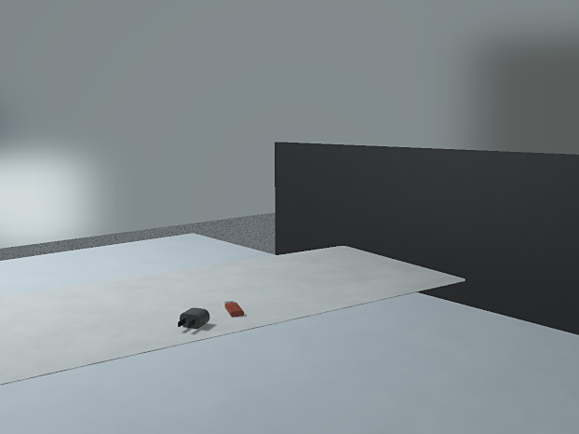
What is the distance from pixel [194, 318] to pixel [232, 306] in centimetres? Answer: 7.6
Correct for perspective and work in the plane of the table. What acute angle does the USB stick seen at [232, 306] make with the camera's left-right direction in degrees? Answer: 72
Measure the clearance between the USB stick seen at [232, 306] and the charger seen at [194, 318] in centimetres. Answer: 3.5
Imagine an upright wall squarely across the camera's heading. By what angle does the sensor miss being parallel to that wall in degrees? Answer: 9
